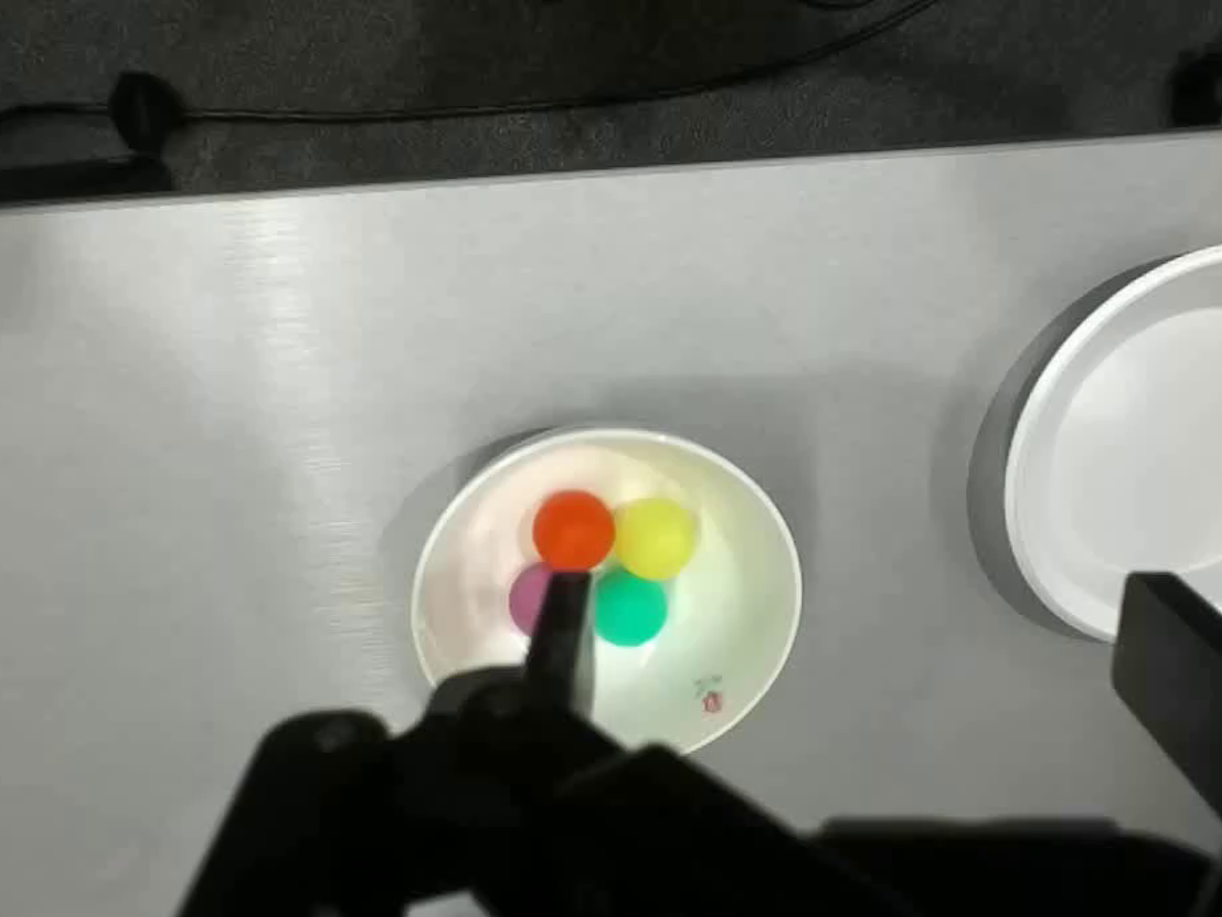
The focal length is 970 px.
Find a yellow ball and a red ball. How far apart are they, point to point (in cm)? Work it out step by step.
Yellow ball: at (655, 538), depth: about 46.3 cm
Red ball: at (575, 530), depth: about 45.5 cm
Difference across the image: about 3.7 cm
Depth difference = 46.3 - 45.5 = 0.8 cm
Distance = sqrt(difference across the image^2 + depth difference^2) = sqrt(3.7^2 + 0.8^2) = 3.8 cm
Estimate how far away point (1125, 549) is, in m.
0.549
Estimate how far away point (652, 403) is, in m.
0.484
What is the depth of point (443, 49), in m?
1.036
